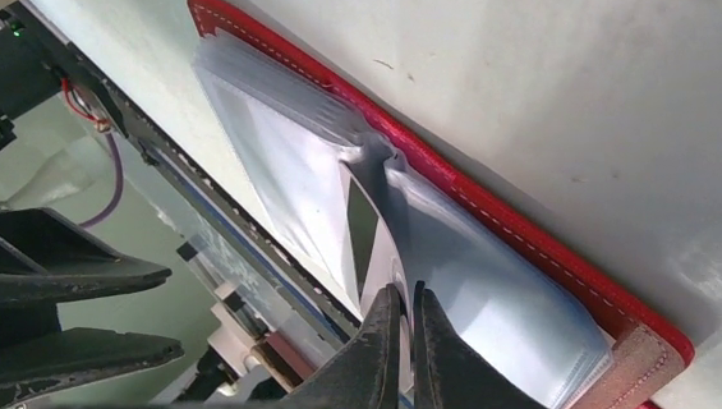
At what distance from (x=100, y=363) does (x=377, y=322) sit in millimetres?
109

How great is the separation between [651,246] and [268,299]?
53.1 cm

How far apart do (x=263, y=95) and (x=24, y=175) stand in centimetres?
90.4

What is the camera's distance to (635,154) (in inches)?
3.15

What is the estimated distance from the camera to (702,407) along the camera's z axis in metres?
0.109

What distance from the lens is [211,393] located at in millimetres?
1142

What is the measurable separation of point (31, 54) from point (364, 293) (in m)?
0.435

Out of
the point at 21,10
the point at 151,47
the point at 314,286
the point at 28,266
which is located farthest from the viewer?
the point at 21,10

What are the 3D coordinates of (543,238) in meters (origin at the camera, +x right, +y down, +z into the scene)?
(0.037, 0.007, 0.109)

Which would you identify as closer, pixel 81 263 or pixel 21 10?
pixel 81 263

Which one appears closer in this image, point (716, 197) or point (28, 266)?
point (716, 197)

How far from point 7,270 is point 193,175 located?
22.8 cm

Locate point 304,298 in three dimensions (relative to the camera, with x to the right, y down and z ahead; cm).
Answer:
(-4.0, 7.0, 40.9)

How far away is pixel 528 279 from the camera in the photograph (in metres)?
0.117

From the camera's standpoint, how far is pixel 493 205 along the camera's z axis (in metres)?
0.115

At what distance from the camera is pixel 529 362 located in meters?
0.132

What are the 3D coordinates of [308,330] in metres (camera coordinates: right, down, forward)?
(-0.046, 0.113, 0.494)

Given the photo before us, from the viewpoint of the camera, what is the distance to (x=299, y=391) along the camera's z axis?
0.080m

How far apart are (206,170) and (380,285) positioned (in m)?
0.241

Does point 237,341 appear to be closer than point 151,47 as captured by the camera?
No

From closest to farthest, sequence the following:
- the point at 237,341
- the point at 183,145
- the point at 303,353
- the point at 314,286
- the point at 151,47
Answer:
the point at 151,47
the point at 314,286
the point at 183,145
the point at 303,353
the point at 237,341

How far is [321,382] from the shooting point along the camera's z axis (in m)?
0.083

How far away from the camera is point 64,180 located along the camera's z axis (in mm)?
898
